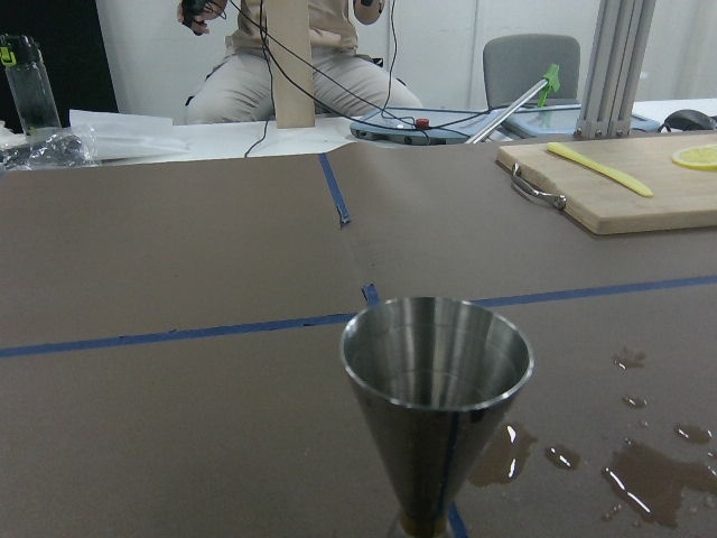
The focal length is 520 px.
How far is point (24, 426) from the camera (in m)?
0.269
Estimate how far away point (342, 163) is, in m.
0.652
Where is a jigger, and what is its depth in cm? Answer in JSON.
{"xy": [437, 367], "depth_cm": 14.9}
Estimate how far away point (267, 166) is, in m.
0.649
